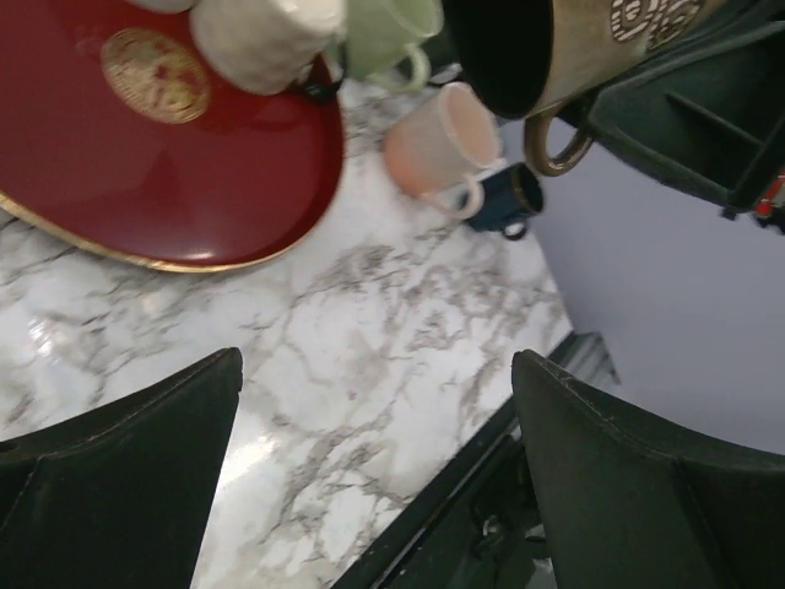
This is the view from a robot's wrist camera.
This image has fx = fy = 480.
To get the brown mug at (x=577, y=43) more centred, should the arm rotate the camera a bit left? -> no
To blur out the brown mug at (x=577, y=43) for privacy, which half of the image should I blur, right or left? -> right
